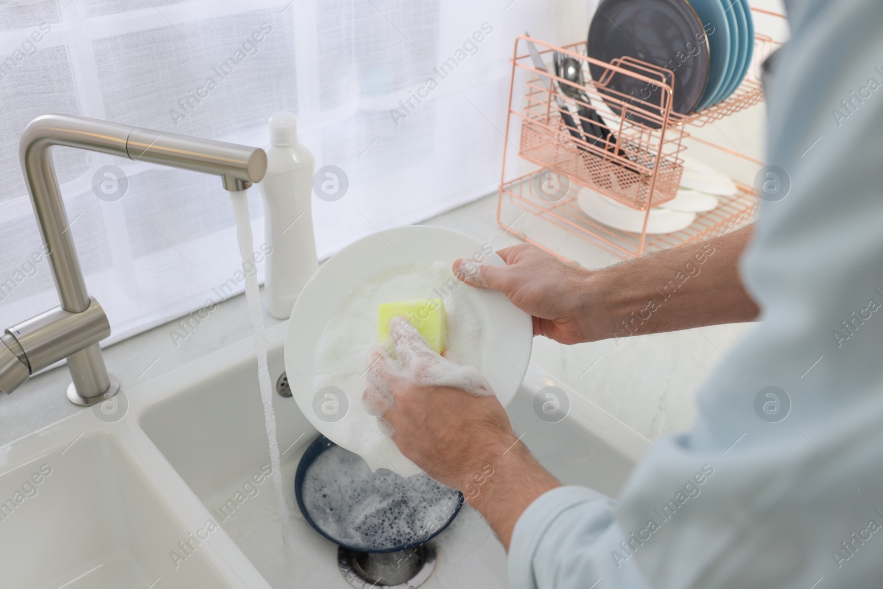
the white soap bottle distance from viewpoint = 108.1 cm
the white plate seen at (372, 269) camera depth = 97.7 cm
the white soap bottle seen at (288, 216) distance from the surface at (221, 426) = 25.6 cm
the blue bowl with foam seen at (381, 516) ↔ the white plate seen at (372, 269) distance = 29.4 cm
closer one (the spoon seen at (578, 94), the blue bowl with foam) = the blue bowl with foam
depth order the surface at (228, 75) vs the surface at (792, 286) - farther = the surface at (228, 75)
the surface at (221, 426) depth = 106.9 cm
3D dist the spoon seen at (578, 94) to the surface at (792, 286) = 77.9 cm
